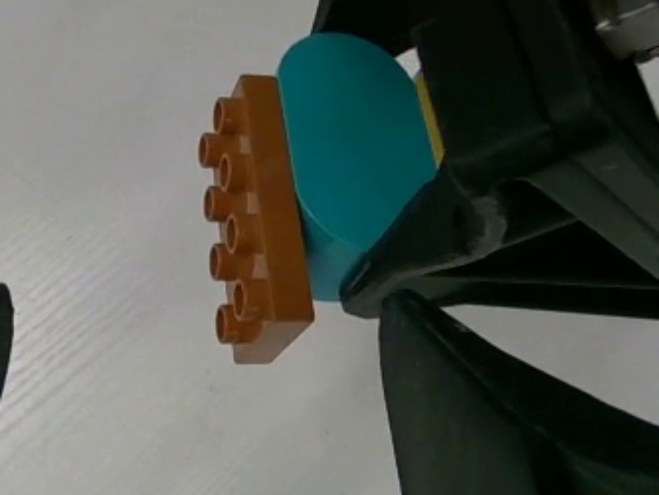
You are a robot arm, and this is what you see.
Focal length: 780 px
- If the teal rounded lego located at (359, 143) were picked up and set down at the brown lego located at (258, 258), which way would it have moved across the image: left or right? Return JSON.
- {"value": "left"}
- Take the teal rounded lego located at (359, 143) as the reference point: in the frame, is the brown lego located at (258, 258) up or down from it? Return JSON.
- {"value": "down"}
